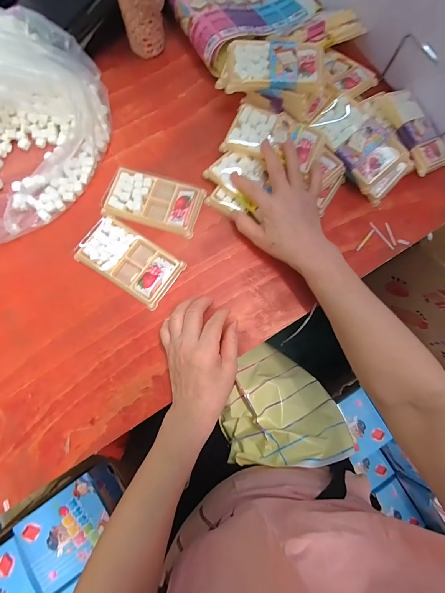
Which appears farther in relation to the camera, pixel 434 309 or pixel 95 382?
pixel 434 309

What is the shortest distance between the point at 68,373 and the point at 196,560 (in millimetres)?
259

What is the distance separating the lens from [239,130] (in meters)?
0.407

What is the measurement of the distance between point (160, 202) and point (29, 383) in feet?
0.986

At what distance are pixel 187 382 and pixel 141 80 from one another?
19.29 inches

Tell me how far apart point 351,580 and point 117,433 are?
0.275 metres

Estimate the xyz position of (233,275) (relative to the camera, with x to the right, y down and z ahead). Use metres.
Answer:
(0.015, -0.030, 0.405)

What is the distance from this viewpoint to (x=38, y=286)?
1.299 ft

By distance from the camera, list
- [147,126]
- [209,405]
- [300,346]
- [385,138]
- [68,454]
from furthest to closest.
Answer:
1. [300,346]
2. [147,126]
3. [385,138]
4. [68,454]
5. [209,405]

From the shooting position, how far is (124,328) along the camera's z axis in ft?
1.248

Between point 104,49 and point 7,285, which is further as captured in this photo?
point 104,49

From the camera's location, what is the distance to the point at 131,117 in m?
0.449

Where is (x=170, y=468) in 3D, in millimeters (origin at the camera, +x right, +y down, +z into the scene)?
(-54, 177, 290)

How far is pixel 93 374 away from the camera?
14.41 inches

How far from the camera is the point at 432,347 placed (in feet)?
2.293

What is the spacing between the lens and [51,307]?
39.0 cm

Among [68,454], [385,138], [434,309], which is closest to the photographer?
[68,454]

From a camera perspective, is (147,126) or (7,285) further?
(147,126)

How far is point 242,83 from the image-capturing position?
0.400m

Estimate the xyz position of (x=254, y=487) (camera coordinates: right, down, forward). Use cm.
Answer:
(4.2, 25.6, 37.6)

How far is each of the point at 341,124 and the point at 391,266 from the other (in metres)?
0.334

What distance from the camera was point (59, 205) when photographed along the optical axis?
410mm

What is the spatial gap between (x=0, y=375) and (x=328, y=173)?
1.730ft
